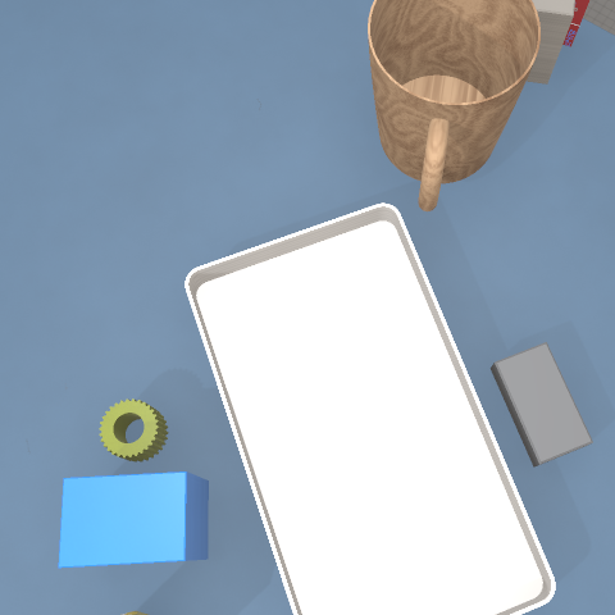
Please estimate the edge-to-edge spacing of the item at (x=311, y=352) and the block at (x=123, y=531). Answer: 2.2cm
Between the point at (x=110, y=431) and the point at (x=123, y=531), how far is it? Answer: 6.1cm
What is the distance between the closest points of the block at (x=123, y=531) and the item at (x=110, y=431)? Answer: 1.1cm
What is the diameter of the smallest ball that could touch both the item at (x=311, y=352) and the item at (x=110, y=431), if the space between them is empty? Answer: 3.3cm
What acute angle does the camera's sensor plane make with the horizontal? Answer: 17°
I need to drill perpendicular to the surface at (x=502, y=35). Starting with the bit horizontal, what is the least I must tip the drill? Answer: 4°
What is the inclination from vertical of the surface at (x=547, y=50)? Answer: 0°
